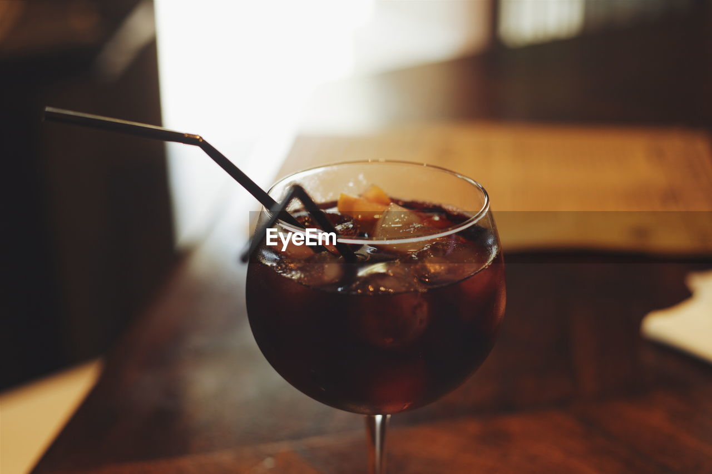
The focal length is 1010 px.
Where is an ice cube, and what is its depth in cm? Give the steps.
Position in the image: (447, 263)
Edge pixels: (413, 269), (480, 257)
Size in pixels = sqrt((480 - 413)^2 + (269 - 257)^2) = 68 px
True size ≈ 2.8 cm
Distance = focal length * true size / size in pixels = 1010 * 2.8 / 68 = 41.6 cm
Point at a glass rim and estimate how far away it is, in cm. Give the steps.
Position in the image: (395, 240)
Edge pixels: (262, 206), (487, 208)
Size in pixels = sqrt((487 - 262)^2 + (208 - 206)^2) = 225 px
True size ≈ 8.8 cm
Distance = focal length * true size / size in pixels = 1010 * 8.8 / 225 = 39.5 cm
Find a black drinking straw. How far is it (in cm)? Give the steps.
Position in the image: (219, 160)
Edge pixels: (46, 106), (354, 254)
Size in pixels = sqrt((354 - 46)^2 + (254 - 106)^2) = 342 px
True size ≈ 13.5 cm
Distance = focal length * true size / size in pixels = 1010 * 13.5 / 342 = 39.9 cm
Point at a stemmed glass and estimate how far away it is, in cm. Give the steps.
Position in the image: (381, 293)
Edge pixels: (307, 393), (469, 180)
Size in pixels = sqrt((469 - 307)^2 + (393 - 180)^2) = 268 px
True size ≈ 10.9 cm
Distance = focal length * true size / size in pixels = 1010 * 10.9 / 268 = 41.1 cm
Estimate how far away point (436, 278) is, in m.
0.404
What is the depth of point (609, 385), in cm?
54.2
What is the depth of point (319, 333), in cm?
40.2
